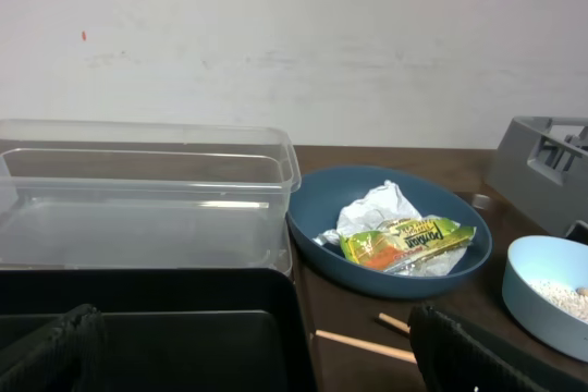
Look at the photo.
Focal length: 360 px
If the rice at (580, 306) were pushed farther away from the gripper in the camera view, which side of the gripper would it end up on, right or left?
right
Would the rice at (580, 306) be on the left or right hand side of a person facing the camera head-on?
left
